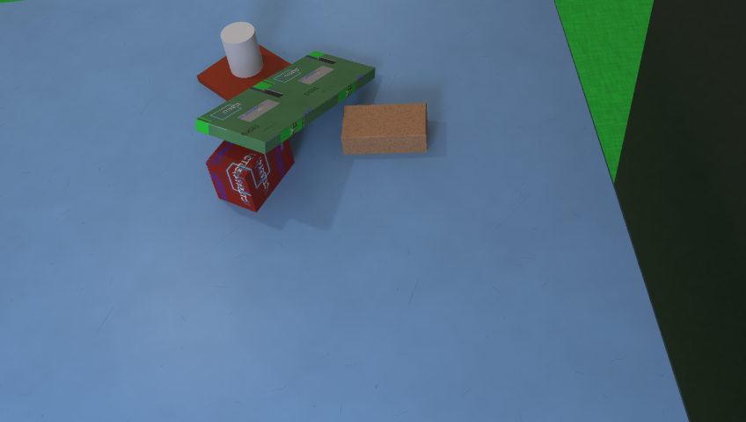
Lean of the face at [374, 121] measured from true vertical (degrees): 90 degrees
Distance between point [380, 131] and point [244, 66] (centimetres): 20 cm
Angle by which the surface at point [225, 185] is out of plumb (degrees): 0 degrees
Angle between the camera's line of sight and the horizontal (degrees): 51 degrees
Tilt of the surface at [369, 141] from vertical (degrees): 2 degrees
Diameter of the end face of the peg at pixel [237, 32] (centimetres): 4 cm
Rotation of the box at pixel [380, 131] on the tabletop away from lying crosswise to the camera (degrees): 3 degrees
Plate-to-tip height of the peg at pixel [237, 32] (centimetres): 5 cm
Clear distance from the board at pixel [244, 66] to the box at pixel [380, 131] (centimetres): 11 cm
